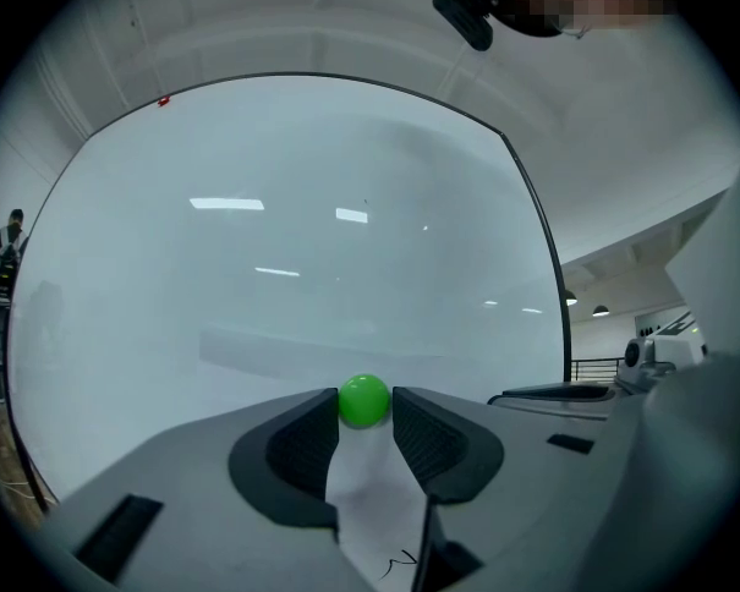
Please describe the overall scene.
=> A gripper with two dark, ridged fingertips is positioned around a round, bright green object in front of a large white glossy board with a dark frame. The board reflects several bright lights. The surroundings appear to be an indoor space with pale walls, hanging lamps on the right and a person partly visible at the far left.
pixel (388, 192) vs the green magnet at (363, 398), which is further away
=> Between pixel (388, 192) and the green magnet at (363, 398), the more distant from the lens is pixel (388, 192).
What's the camera's distance to pixel (382, 275)?
=> In this image, the depth of pixel (382, 275) is roughly 122 mm.
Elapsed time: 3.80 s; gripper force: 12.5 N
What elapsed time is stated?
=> The stated elapsed time is 3.80 s.
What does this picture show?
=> The picture shows a gripper's two fingers on either side of a round green object against a large white board in an indoor space.
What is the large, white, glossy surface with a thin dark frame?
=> It appears to be a whiteboard.
What distance is pixel (411, 361) from the camera at?
=> Pixel (411, 361) is at a depth of 112 mm.
